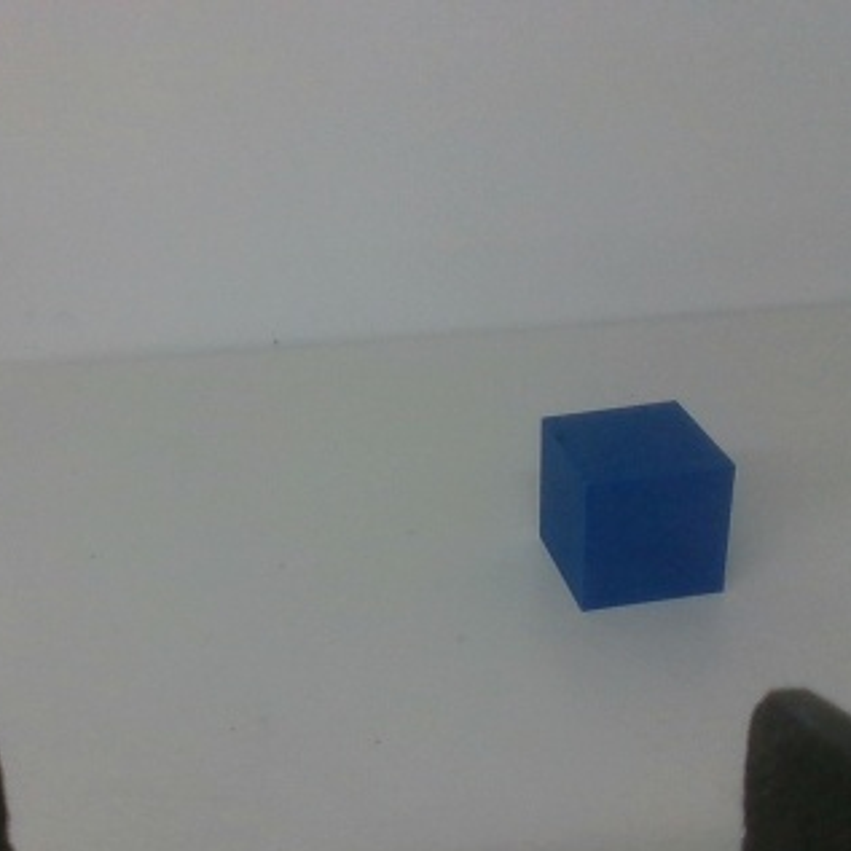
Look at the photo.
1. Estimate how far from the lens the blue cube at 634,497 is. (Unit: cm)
39.4
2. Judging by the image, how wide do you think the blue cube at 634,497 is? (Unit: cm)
6.9
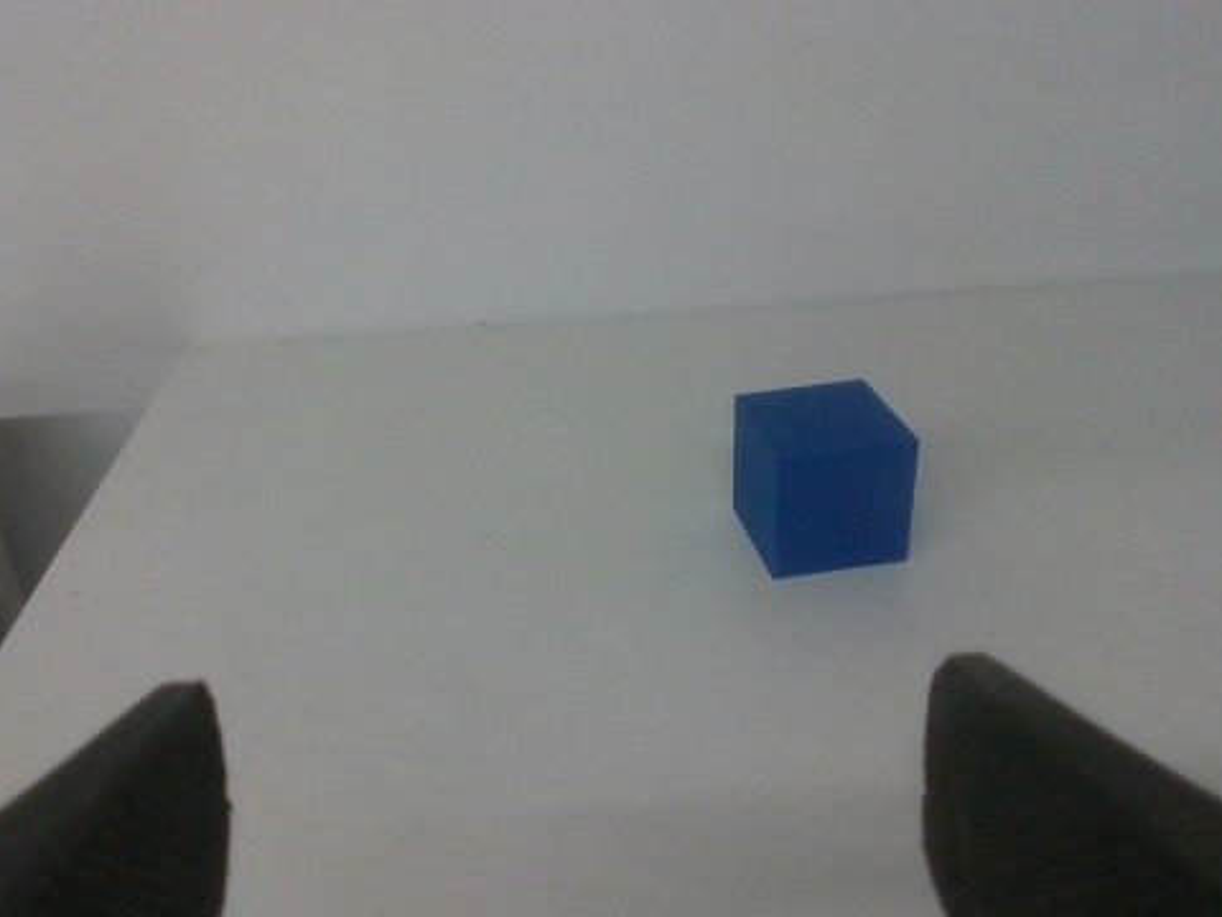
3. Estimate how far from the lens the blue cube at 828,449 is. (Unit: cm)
39.3
